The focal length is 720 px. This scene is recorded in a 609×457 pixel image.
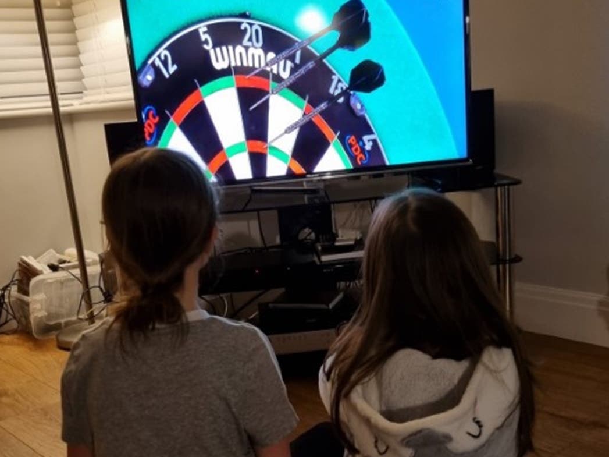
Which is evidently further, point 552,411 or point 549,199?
point 549,199

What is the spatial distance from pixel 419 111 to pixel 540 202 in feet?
2.02

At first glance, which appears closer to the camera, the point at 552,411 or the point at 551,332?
the point at 552,411

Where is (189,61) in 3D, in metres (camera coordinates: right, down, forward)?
(-0.37, -0.53, 2.28)

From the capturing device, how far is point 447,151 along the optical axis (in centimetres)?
235

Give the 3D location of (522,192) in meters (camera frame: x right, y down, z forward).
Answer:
(0.79, -0.13, 2.63)

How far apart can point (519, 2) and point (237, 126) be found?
1077 mm

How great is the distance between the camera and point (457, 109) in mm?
2311

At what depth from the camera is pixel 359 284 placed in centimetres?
266

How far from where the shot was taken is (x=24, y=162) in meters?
3.30

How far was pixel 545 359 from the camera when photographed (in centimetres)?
238

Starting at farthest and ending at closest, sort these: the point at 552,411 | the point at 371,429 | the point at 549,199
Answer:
the point at 549,199 → the point at 552,411 → the point at 371,429

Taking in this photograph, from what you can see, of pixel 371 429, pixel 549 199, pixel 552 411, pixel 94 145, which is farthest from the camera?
pixel 94 145

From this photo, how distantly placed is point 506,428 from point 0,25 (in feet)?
9.54

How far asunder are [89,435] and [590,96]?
1969 millimetres

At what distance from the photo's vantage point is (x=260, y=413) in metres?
0.99

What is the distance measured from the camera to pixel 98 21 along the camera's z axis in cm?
318

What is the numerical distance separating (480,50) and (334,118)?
71 cm

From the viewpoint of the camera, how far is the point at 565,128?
245cm

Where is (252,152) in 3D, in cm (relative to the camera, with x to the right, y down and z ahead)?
(-17, -25, 234)

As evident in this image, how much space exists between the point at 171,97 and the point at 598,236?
1.49 meters

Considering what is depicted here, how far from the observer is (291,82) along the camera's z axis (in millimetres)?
2295

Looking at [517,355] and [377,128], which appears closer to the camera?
[517,355]
